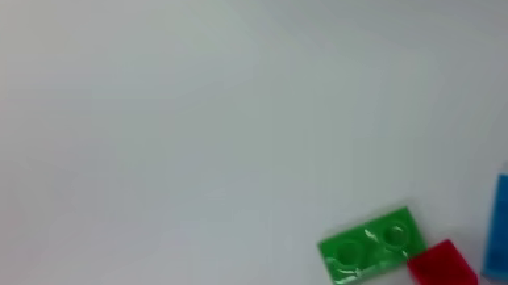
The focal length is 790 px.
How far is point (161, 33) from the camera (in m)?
0.295
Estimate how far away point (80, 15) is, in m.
0.303
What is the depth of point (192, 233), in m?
0.264
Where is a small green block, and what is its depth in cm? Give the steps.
Location: (381, 244)
Endpoints: (326, 267), (417, 230)
Size in pixels = √((417 - 326)² + (267 - 230)²) = 98 px
Real size ≈ 3.1 cm
Depth = focal length · real size / size in pixels = 790 · 3.1 / 98 = 25.0 cm
